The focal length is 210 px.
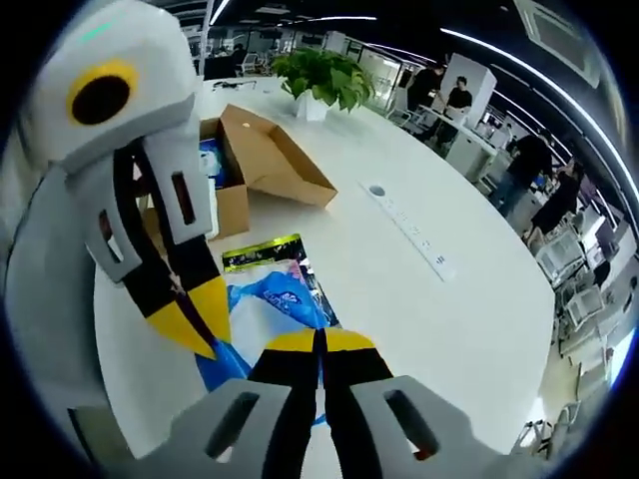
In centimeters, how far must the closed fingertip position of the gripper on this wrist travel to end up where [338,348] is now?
4.6

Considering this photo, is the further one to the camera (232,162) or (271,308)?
(232,162)

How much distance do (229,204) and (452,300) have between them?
39.3 centimetres

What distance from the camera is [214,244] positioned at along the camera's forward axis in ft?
0.938

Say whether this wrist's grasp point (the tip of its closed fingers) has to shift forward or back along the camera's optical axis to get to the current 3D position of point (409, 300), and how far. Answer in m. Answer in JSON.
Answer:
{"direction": "forward", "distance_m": 0.166}

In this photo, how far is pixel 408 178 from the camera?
1.834 feet

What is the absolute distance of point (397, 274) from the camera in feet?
1.058

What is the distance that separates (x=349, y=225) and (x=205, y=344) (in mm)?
318

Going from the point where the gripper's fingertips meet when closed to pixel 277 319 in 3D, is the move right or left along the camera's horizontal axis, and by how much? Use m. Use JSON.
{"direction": "left", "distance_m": 0.039}

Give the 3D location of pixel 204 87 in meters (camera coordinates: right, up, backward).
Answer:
(-0.766, 0.987, -0.977)

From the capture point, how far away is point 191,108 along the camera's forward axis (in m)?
0.075

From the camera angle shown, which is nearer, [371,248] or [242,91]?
[371,248]

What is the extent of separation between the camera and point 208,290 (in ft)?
0.298

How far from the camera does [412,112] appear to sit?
269.0 cm

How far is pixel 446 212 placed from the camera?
49.2 cm

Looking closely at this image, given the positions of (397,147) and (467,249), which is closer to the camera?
(467,249)

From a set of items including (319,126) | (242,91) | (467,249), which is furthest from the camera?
(242,91)

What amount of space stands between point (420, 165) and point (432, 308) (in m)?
0.556

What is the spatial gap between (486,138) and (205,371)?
567.7 centimetres

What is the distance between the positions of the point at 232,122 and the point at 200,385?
1.677 ft

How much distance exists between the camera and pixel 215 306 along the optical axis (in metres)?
0.093

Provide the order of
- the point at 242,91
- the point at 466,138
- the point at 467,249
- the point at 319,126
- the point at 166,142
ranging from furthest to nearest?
the point at 466,138 → the point at 242,91 → the point at 319,126 → the point at 467,249 → the point at 166,142

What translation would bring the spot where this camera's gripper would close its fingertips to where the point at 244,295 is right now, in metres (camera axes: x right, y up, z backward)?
(-0.063, 0.014, -0.006)

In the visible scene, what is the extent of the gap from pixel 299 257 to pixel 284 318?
6.95 inches

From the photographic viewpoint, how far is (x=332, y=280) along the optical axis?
29.2cm

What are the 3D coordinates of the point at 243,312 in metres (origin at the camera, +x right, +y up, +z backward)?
(-0.050, -0.050, -0.125)

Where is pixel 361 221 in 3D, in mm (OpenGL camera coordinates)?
(79, 28, -388)
